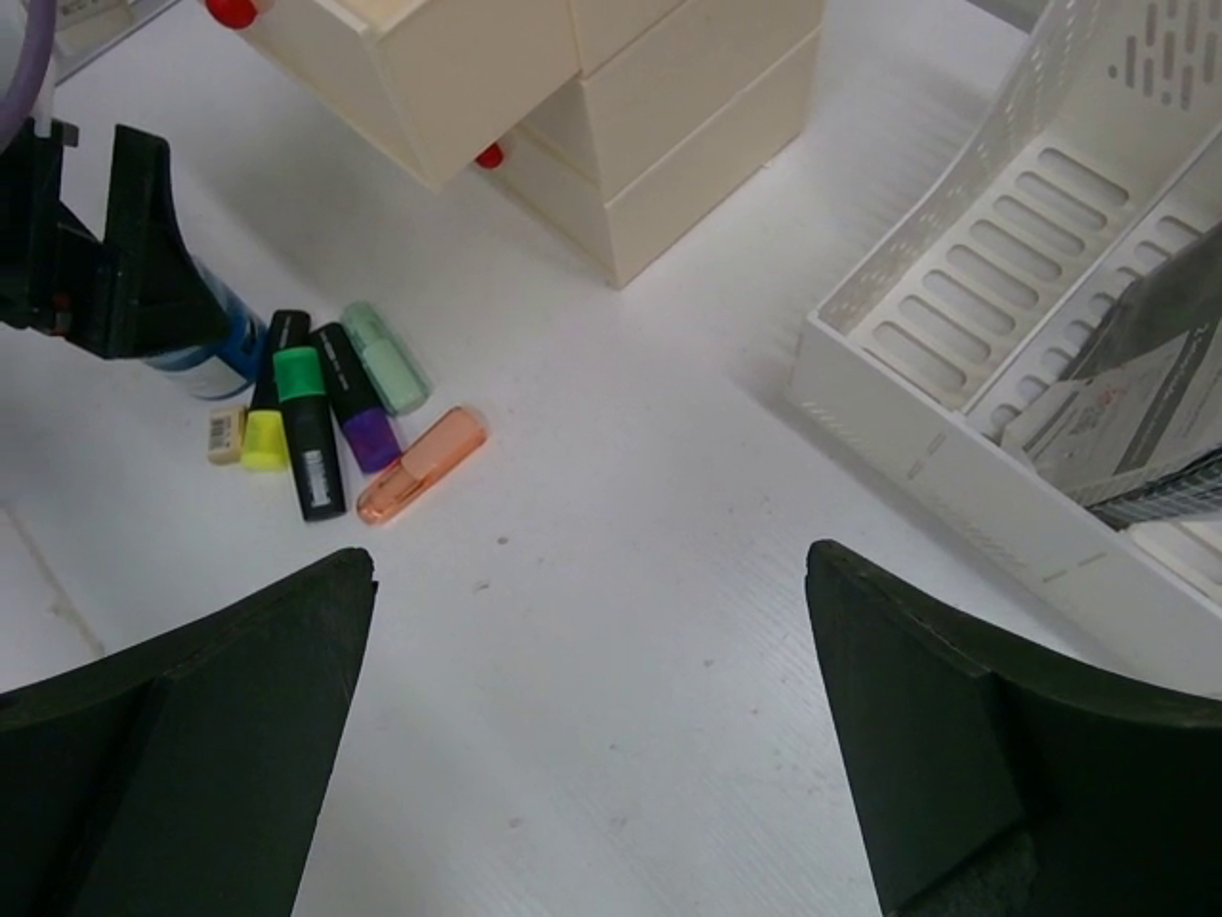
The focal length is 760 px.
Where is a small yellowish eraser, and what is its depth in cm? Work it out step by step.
Location: (226, 425)
Edge pixels: (227, 407), (227, 463)
Apparent size = 463 - 407 = 56 px
True size ≈ 3.4 cm
Depth = focal length × true size / apparent size = 760 × 3.4 / 56 = 46.1 cm
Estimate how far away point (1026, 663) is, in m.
0.085
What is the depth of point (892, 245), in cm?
37.8
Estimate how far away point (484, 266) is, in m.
0.484
